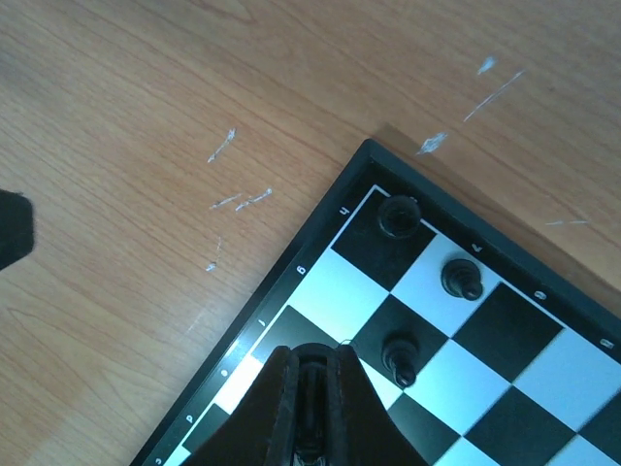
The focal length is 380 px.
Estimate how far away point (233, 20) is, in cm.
17.5
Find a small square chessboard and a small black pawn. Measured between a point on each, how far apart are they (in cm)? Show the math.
Small square chessboard: at (516, 387), depth ~ 15.6 cm
Small black pawn: at (400, 351), depth ~ 15.5 cm
Offset across the image ~ 5.2 cm
Depth offset = 15.6 - 15.5 = 0.1 cm
Distance = sqrt(offset across the image**2 + depth offset**2) = sqrt(5.2**2 + 0.1**2) = 5.2 cm
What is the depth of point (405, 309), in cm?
16.0
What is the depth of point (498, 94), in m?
0.159
